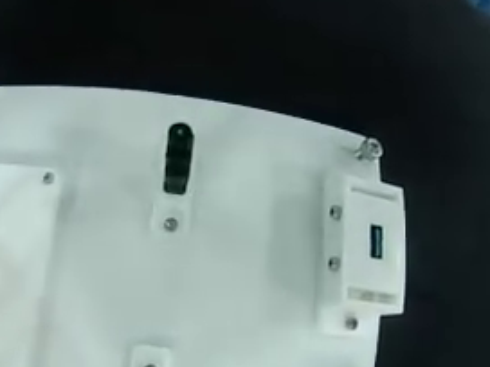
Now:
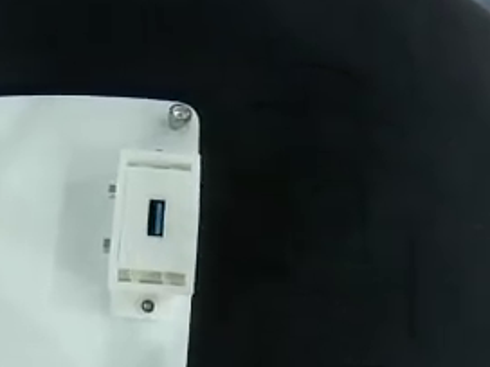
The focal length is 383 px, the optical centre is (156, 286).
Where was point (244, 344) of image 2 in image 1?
[408, 360]
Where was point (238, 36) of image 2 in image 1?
[392, 80]
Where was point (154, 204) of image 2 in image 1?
[373, 228]
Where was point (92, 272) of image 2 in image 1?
[301, 287]
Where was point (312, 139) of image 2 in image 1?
[452, 182]
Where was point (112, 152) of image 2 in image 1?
[314, 174]
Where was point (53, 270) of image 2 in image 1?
[264, 284]
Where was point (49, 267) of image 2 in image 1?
[260, 280]
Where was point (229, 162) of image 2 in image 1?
hidden
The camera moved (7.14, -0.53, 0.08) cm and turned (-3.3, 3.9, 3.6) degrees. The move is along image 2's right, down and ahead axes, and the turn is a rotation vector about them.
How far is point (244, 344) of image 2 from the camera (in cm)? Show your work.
In image 1: (408, 360)
Lens distortion: too large to triangulate
Depth ~ 15.4 cm
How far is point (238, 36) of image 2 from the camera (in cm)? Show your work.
In image 1: (392, 80)
Lens distortion: too large to triangulate
Depth ~ 16.0 cm
